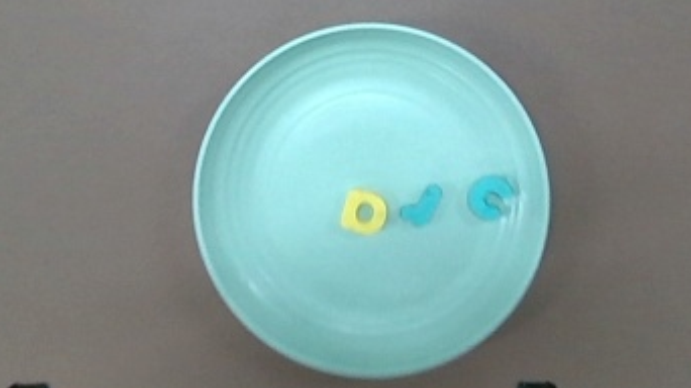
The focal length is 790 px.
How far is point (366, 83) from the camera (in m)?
0.446
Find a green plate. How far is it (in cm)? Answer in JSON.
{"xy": [384, 287], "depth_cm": 45.0}
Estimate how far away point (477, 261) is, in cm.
44.4
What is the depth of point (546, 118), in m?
0.448
